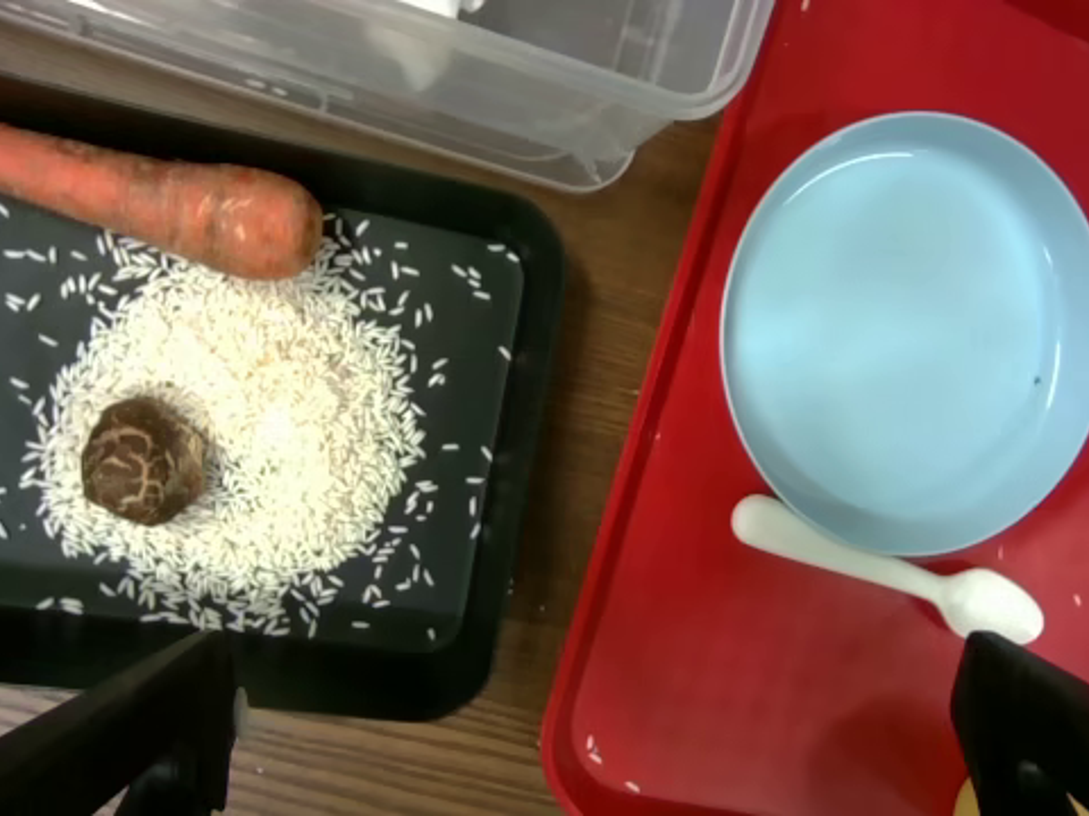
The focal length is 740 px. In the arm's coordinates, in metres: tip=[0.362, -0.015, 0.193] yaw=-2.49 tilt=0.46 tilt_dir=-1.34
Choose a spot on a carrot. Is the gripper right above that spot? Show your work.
Carrot: at (100, 193)
Spot straight below the gripper: (496, 475)
Error right in the picture ≈ -0.129 m
Error up in the picture ≈ 0.096 m
Picture right, in the arm's axes = (cos(yaw), sin(yaw)) = (cos(-2.49), sin(-2.49)) = (-0.795, -0.606)
Picture up, in the arm's axes = (-sin(yaw), cos(yaw)) = (0.606, -0.795)
Move = error right × picture right + error up × picture up = -0.129 × (-0.795, -0.606) + 0.096 × (0.606, -0.795) = (0.161, 0.002) m
Goal = tip + move = (0.362, -0.015) + (0.161, 0.002) = (0.523, -0.013) m
Length of the move = √(0.161² + 0.002²) = 0.161 m
Lined up (within 0.02 m)? 0.161 ≥ 0.02, so no
